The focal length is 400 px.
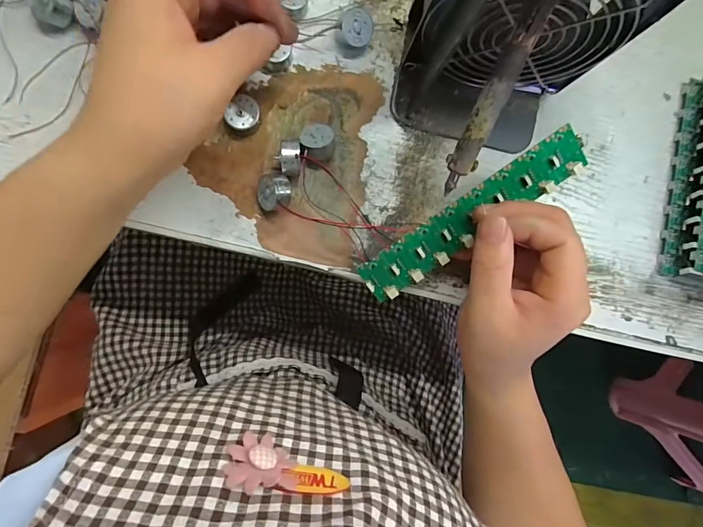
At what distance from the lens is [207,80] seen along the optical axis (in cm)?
18.6

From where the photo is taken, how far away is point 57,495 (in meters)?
0.168

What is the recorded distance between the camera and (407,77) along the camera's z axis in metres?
0.287

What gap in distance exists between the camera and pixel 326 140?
269 millimetres

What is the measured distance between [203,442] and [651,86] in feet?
1.339

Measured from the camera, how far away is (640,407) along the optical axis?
38.02 inches

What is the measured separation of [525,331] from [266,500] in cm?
16.3

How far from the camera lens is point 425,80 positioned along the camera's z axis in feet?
0.922

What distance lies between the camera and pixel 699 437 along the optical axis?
0.853m

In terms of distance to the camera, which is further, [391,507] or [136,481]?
[391,507]

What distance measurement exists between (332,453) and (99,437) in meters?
0.122

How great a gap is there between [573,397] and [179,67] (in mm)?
1249

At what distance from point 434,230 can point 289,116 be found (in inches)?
5.22

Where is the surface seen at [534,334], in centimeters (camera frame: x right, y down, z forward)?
(10.4, 4.0, 22.6)

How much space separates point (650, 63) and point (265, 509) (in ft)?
1.345

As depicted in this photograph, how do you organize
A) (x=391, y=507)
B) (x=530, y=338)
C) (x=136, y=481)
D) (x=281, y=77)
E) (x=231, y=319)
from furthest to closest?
(x=231, y=319) → (x=281, y=77) → (x=530, y=338) → (x=391, y=507) → (x=136, y=481)

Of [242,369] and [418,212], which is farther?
[242,369]

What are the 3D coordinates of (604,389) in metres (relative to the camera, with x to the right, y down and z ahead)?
(0.654, 0.327, 1.029)

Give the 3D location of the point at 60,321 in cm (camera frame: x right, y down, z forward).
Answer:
(-43.9, 8.7, 60.0)

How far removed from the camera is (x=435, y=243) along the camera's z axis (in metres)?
0.255

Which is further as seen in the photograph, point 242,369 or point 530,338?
point 242,369

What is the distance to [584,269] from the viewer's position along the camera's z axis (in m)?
0.215

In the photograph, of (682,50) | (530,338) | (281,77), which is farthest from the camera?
(682,50)
